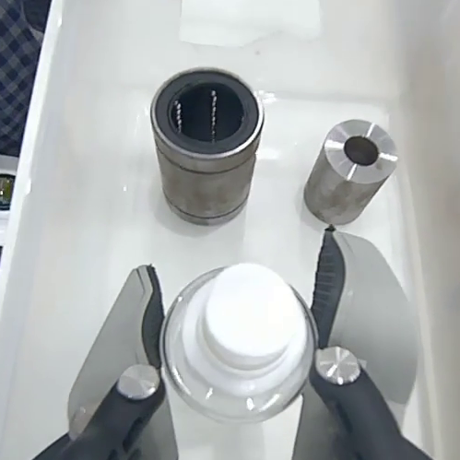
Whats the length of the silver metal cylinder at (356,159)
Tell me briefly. Estimated 61 mm.
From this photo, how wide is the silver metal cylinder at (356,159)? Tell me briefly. Looks like 36 mm.
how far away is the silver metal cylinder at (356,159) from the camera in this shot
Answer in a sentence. I'd say 232 mm.
